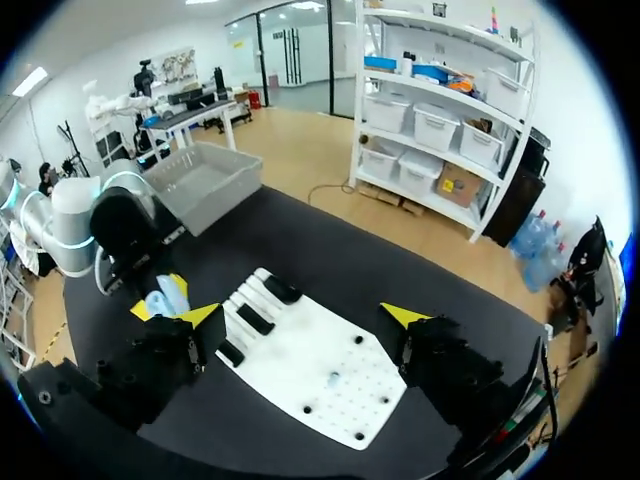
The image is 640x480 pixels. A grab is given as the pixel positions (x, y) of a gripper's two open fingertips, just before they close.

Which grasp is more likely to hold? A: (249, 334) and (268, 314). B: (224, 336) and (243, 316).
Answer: A

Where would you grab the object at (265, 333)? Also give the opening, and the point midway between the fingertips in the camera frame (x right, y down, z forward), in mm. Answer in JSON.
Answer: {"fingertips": [[249, 334], [268, 314]], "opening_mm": 42, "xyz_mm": [-69, 130, 278]}

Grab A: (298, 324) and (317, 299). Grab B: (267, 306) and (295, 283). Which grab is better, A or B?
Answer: B

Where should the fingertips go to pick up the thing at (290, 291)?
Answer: [[273, 306], [293, 285]]

